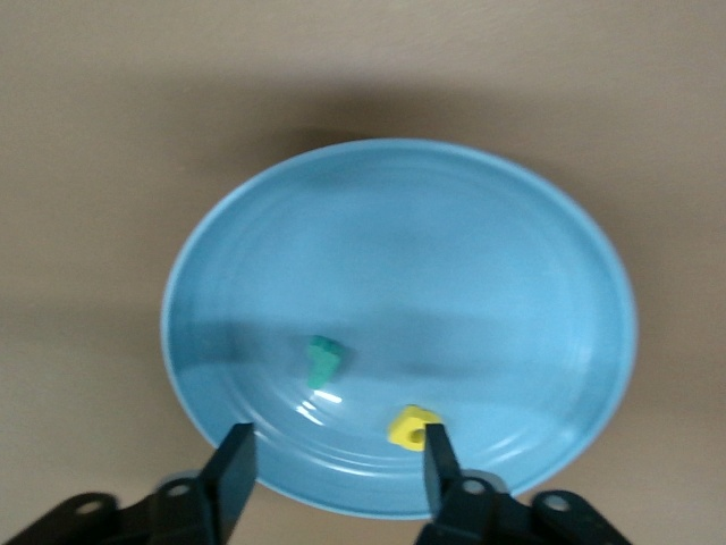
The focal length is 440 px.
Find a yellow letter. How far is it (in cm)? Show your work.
Pixel: (414, 427)
Edges: (400, 447), (424, 409)
Size in pixels = √((424 - 400)² + (447 - 409)²) = 45 px
True size ≈ 2.4 cm
Depth = focal length · true size / size in pixels = 440 · 2.4 / 45 = 23.5 cm
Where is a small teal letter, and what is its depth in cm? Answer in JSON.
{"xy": [326, 359], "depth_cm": 20.5}
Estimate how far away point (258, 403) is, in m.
0.22
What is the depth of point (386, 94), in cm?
16.1
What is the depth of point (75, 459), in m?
0.26
